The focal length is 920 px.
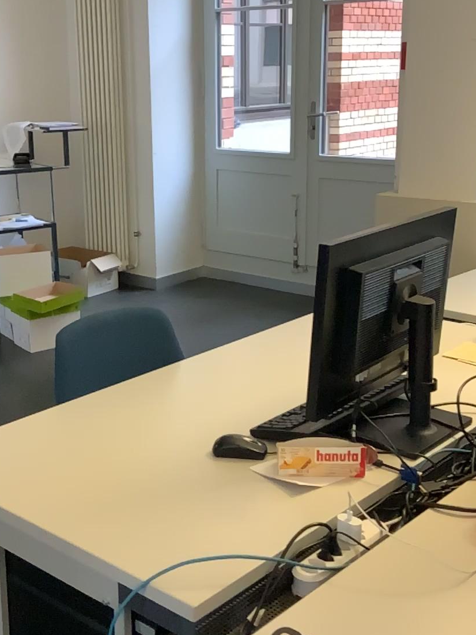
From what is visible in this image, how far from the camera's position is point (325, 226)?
16.4 feet

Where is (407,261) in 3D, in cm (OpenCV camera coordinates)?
(35, -12, 190)

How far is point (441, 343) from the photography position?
2588mm

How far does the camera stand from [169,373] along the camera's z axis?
2374mm

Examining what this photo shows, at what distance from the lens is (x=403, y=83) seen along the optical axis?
372 centimetres

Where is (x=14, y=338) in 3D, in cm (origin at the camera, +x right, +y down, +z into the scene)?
(-121, 12, 493)

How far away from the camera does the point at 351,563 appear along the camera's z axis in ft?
4.93

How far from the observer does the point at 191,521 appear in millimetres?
1630

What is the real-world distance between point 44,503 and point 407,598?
677mm

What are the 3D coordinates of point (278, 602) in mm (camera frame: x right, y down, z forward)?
(63, 459, 1507)

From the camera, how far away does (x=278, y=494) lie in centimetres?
173

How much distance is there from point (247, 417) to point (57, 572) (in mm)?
628

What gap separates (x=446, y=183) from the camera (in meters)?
3.66

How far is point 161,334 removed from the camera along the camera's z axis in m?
2.52

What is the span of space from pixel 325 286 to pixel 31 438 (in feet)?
2.31
